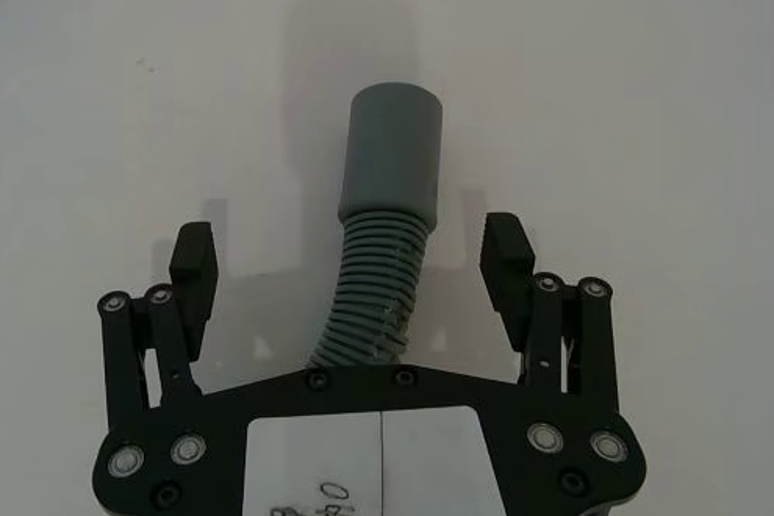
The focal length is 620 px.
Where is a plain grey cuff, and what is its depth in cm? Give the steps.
Position in the image: (393, 157)
Opposite edges: (345, 149), (440, 160)
Span in pixels = √((440 - 345)² + (160 - 149)²) = 96 px
Real span ≈ 2.4 cm
Distance from the camera = focal length × real span / span in pixels = 620 × 2.4 / 96 = 15.5 cm
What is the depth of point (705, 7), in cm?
19.6
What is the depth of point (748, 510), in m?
0.149
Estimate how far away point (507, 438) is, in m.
0.090
